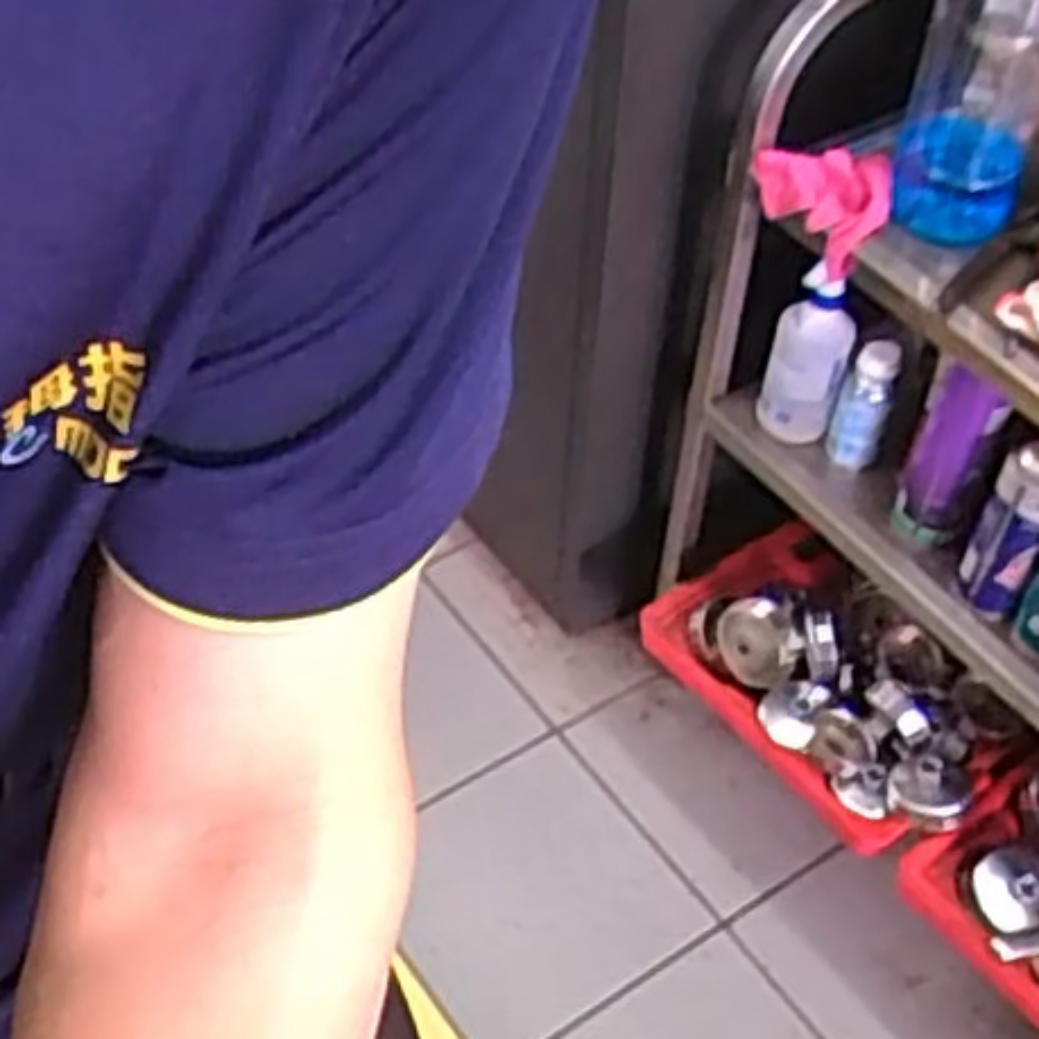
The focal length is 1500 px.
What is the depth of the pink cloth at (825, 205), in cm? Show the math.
Edge pixels: (753, 180), (892, 180)
True span ≈ 11.7 cm
Apparent span = 892 - 753 = 139 px
Distance = focal length * true span / apparent span = 1500 * 11.7 / 139 = 126.3 cm
